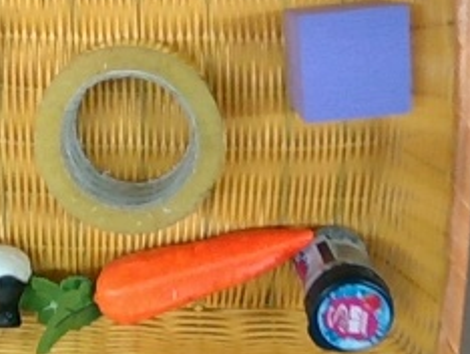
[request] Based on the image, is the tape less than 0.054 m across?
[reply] No.
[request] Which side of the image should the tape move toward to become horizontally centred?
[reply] right
